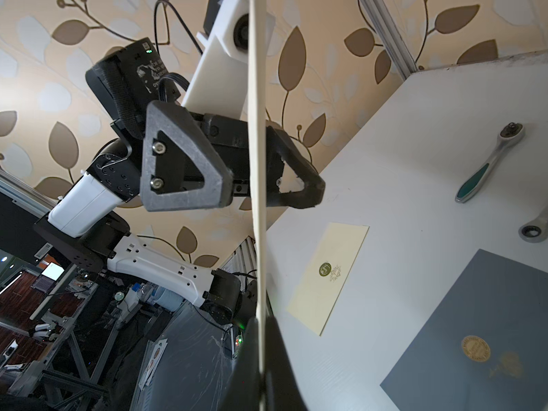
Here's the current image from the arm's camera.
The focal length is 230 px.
Q1. Range to the spot at (x=465, y=292)? Use m.
A1. 0.315

Q2. is the spot at (x=241, y=397) nearer to camera compared to the spot at (x=436, y=256)
Write 1 for yes and 0 for no.
A2. 1

Q3. distance from the spot at (x=489, y=95) to the spot at (x=151, y=36)? Use m.
A3. 0.750

Q4. I'd like the distance from the camera to the spot at (x=489, y=95). Use m.
A4. 0.473

Q5. Check: the spot at (x=295, y=350) nearer than 0.2 meters to camera? Write 1 for yes and 0 for no.
A5. 0

